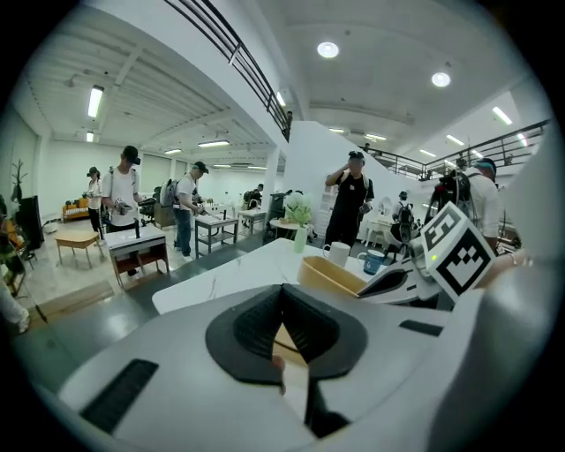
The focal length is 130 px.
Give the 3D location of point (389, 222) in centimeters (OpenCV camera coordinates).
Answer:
(335.9, 1.4, 339.8)

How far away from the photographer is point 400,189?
10.701ft

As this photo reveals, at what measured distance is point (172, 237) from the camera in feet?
8.582

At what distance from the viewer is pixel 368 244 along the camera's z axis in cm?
357.8

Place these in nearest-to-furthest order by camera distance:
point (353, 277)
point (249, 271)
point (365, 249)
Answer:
point (353, 277)
point (249, 271)
point (365, 249)

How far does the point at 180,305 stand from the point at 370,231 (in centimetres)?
432.4

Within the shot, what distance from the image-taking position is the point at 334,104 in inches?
156.14

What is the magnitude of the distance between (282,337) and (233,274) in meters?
0.244

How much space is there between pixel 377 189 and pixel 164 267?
16.991 feet

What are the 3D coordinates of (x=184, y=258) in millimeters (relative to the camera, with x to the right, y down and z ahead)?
(-1599, 619, 1919)

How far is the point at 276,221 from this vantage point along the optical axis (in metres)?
1.735

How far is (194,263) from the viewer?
5.545ft

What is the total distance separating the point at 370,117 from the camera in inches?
146.31

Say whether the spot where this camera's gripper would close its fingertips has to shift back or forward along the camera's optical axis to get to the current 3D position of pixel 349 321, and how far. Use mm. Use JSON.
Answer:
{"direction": "back", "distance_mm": 60}

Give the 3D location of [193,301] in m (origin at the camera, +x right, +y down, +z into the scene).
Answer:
(-0.196, 0.182, 0.244)

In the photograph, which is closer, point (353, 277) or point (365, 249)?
point (353, 277)

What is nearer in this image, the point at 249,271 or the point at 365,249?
the point at 249,271

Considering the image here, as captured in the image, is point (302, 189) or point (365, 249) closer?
point (365, 249)

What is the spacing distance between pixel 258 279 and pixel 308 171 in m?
3.989

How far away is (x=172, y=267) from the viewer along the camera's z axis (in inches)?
62.88

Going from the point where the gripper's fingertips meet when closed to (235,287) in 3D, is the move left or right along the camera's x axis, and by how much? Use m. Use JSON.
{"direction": "left", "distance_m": 0.129}

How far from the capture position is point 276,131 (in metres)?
3.077

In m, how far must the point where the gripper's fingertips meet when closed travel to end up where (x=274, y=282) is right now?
0.301

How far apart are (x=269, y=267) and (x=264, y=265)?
2.1 cm

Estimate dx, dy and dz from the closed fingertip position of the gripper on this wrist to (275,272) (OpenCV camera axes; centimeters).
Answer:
(-2.2, 12.1, 32.8)

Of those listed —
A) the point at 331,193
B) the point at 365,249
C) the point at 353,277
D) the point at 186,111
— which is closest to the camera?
the point at 353,277

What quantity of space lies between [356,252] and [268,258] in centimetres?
308.6
